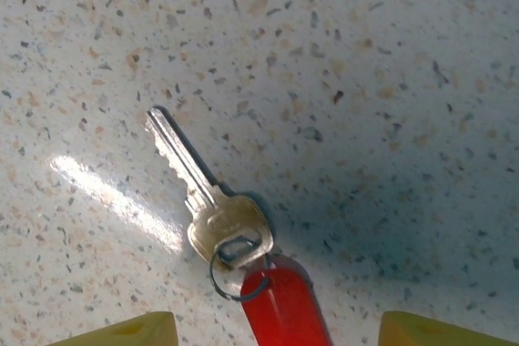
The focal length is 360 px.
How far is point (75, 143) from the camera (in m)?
0.107
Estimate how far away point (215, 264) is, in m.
0.112
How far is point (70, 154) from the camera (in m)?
0.108
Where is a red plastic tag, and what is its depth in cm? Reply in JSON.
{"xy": [285, 320], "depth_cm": 11.3}
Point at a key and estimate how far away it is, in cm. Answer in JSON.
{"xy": [225, 218], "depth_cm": 10.8}
